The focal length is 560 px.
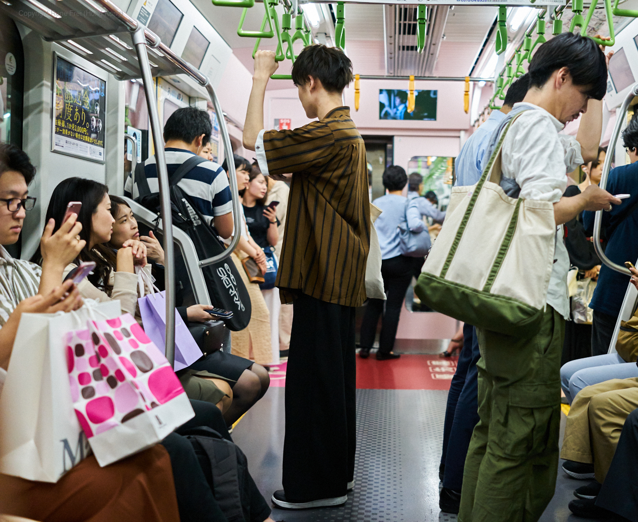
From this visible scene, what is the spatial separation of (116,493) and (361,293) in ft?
4.09

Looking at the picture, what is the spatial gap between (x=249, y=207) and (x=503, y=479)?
3191 millimetres

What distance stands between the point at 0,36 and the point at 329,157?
1.42 m

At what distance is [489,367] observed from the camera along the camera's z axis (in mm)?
1515

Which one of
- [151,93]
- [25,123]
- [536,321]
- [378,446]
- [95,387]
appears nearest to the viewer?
[95,387]

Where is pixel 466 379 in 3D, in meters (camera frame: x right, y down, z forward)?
(0.56, 0.45, 2.12)

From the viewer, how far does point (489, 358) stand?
4.96 ft

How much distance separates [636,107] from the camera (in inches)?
151

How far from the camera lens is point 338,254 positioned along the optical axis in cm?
204

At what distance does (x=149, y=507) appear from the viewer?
118 centimetres

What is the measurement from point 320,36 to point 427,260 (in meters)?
3.24

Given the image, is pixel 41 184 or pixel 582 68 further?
pixel 41 184

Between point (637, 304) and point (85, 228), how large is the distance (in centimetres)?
219

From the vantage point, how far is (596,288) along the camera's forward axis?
2695mm

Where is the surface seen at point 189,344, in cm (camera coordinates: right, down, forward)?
(-49, 32, 212)

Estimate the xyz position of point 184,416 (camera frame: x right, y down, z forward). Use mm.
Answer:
(-300, 348, 1245)

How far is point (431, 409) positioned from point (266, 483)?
146 centimetres

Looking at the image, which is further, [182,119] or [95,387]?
[182,119]

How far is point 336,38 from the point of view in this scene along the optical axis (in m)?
2.90

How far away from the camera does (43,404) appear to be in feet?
3.50

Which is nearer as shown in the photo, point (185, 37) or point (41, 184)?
point (41, 184)

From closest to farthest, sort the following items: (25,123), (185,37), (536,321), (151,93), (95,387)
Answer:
(95,387)
(536,321)
(151,93)
(25,123)
(185,37)

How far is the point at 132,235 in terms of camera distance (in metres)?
2.34
